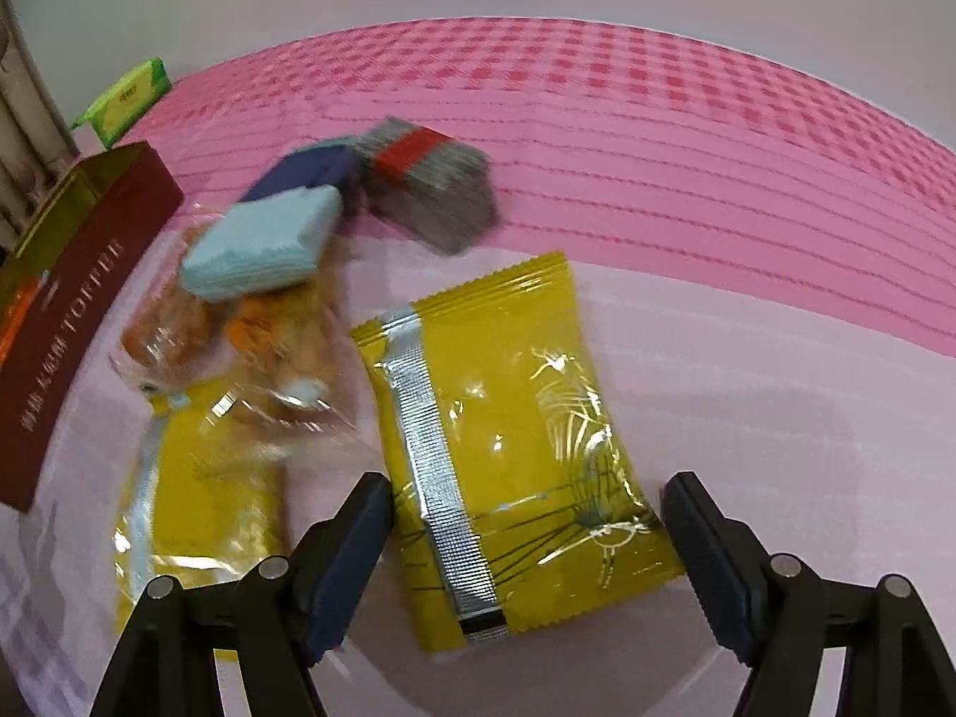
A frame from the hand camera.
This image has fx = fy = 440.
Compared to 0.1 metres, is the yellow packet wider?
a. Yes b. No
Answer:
b
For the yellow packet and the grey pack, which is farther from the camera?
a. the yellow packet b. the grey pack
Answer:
b
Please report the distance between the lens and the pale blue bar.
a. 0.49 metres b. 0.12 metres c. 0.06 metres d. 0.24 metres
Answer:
b
